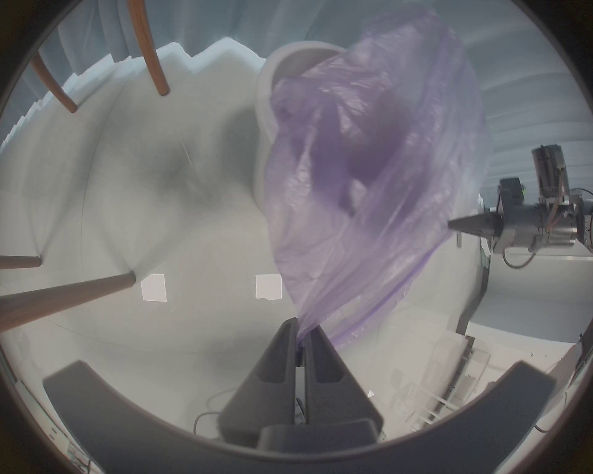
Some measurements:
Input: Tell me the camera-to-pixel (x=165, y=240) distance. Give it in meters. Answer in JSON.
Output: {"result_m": 0.249}
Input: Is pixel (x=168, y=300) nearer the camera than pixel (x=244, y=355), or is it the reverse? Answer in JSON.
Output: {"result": "pixel (x=168, y=300)"}
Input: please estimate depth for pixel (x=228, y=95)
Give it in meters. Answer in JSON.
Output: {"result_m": 0.281}
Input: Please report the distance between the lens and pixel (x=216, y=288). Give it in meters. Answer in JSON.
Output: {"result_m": 0.281}
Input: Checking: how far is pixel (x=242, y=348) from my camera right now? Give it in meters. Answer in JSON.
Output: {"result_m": 0.293}
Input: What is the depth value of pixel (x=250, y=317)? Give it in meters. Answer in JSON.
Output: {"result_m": 0.302}
